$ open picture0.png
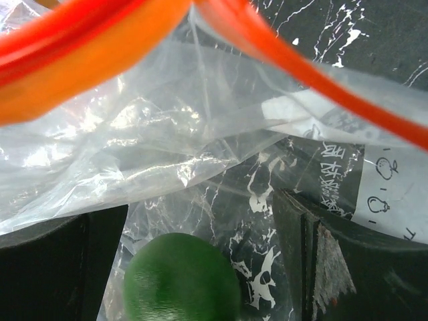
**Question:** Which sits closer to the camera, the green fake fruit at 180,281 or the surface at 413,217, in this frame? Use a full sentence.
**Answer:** Comparing how far the green fake fruit at 180,281 and the surface at 413,217 are from the camera, the nearer is the surface at 413,217.

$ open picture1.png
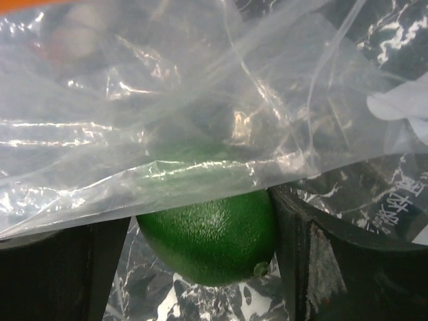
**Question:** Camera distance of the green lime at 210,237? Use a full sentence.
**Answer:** As far as I can tell, the green lime at 210,237 is 0.109 m from the camera.

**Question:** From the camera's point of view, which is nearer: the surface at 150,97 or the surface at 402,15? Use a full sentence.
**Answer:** Of the two, the surface at 150,97 and the surface at 402,15, the one nearest the camera is the surface at 402,15.

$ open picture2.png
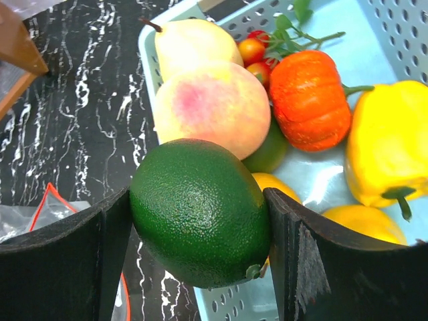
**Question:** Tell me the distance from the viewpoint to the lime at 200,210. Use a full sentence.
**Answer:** In camera coordinates, the lime at 200,210 has a depth of 0.106 m.

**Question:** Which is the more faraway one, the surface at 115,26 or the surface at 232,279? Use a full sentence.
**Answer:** Seen from the camera, of the surface at 115,26 and the surface at 232,279 the further one is the surface at 115,26.

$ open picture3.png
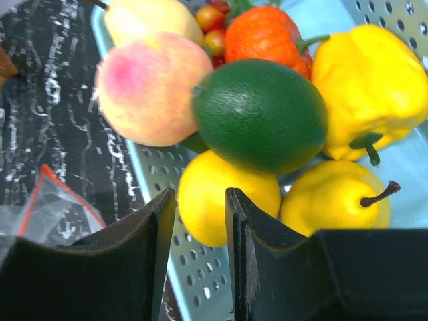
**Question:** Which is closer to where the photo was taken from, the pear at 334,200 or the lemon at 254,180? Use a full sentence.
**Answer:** Between the pear at 334,200 and the lemon at 254,180, the one that comes first in depth is the pear.

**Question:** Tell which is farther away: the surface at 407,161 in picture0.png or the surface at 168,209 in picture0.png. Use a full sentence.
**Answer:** From the camera's viewpoint, the farther of the surface at 407,161 in picture0.png and the surface at 168,209 in picture0.png is the surface at 168,209 in picture0.png.

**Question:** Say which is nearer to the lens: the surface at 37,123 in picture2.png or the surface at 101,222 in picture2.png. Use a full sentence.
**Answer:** Comparing the surface at 37,123 in picture2.png and the surface at 101,222 in picture2.png, the smaller distance from the camera belongs to the surface at 101,222 in picture2.png.

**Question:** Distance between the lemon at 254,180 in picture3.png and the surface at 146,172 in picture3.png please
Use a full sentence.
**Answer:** A string stretched from the lemon at 254,180 in picture3.png to the surface at 146,172 in picture3.png would measure 0.083 m.

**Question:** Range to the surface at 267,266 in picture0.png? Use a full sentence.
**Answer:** In camera coordinates, the surface at 267,266 in picture0.png has a depth of 0.157 m.

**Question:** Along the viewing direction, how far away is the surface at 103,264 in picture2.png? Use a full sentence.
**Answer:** Relative to the camera, the surface at 103,264 in picture2.png sits at a depth of 0.099 m.

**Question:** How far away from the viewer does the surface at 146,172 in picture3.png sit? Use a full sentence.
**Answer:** The distance between the camera and the surface at 146,172 in picture3.png comes out to 0.203 m.

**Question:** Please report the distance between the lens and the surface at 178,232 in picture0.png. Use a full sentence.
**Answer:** Along the camera's viewing axis, the surface at 178,232 in picture0.png is 0.245 m out.

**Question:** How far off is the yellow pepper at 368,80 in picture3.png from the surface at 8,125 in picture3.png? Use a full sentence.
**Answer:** A string stretched from the surface at 8,125 in picture3.png to the yellow pepper at 368,80 in picture3.png would measure 0.492 m.

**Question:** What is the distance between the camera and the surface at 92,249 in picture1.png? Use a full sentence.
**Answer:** The surface at 92,249 in picture1.png appears at a camera distance of 0.092 m.

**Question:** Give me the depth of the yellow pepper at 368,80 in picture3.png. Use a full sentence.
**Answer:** The yellow pepper at 368,80 in picture3.png lies at roughly 0.154 m from the camera.

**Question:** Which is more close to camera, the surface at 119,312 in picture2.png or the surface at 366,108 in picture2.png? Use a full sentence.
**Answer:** In the comparison between the surface at 119,312 in picture2.png and the surface at 366,108 in picture2.png, the closer to the camera is the surface at 366,108 in picture2.png.

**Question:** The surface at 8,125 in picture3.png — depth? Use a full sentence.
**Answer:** The estimated depth of the surface at 8,125 in picture3.png from the camera is 0.413 m.

